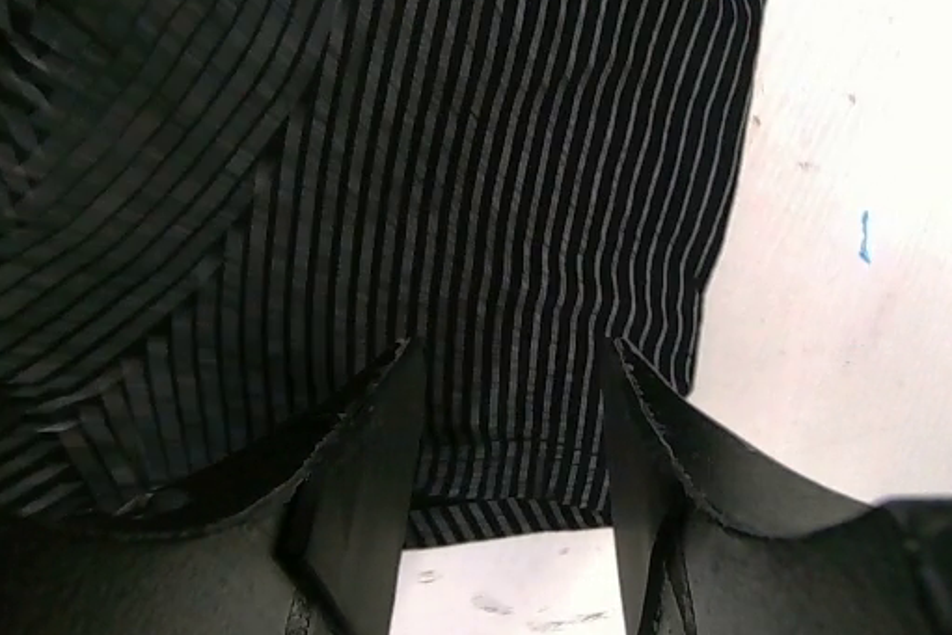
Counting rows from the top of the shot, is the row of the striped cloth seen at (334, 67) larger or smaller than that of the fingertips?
smaller
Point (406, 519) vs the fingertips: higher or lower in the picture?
lower
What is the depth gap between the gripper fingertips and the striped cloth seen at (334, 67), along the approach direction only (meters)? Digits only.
0.058
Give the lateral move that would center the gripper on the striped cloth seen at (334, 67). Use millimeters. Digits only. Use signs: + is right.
-42
